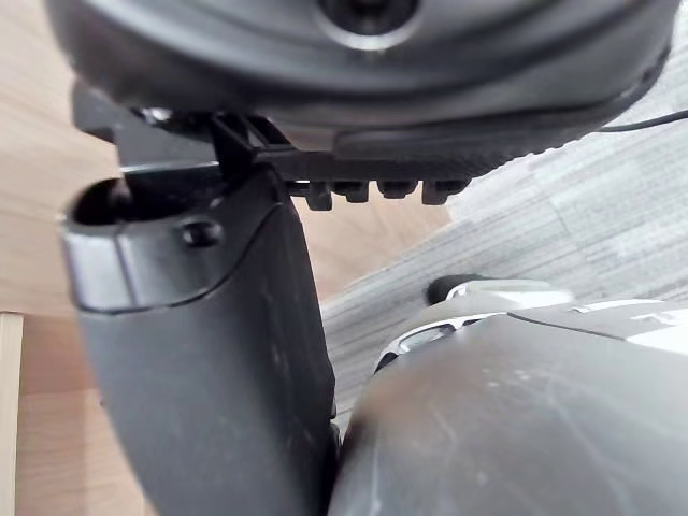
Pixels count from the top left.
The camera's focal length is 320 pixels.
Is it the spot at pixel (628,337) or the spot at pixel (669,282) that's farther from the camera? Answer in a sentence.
I'd go with the spot at pixel (669,282).
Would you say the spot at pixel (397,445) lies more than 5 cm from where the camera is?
Yes
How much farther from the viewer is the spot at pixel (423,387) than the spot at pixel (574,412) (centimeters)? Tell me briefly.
Roughly 2.4 cm.
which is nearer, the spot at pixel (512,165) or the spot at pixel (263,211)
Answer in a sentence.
The spot at pixel (263,211) sits closer.
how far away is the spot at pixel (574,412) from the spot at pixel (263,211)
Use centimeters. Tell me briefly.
Looks like 7.5 cm.
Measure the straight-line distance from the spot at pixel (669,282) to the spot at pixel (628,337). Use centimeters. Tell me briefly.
About 56.0 cm.
